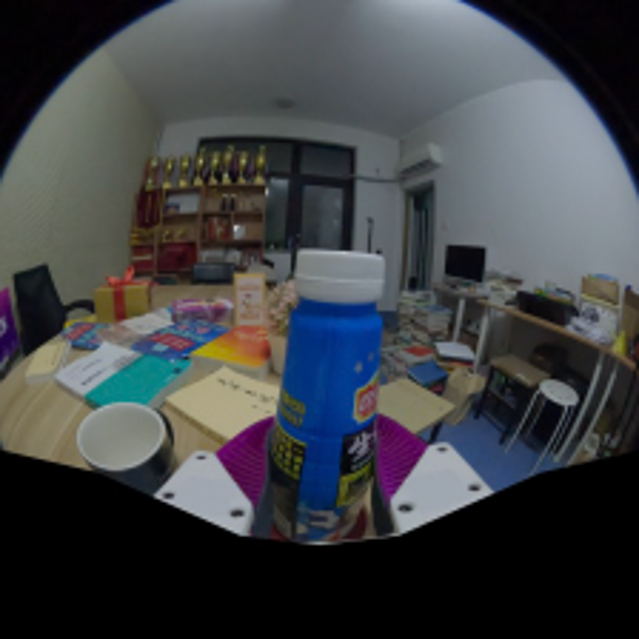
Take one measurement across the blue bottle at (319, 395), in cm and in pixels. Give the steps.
True size ≈ 3.8 cm
Opposite edges: (280, 391), (374, 401)
Size in pixels = √((374 - 280)² + (401 - 391)²) = 95 px
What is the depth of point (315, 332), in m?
0.09
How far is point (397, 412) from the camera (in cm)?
83.9
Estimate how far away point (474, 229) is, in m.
2.14
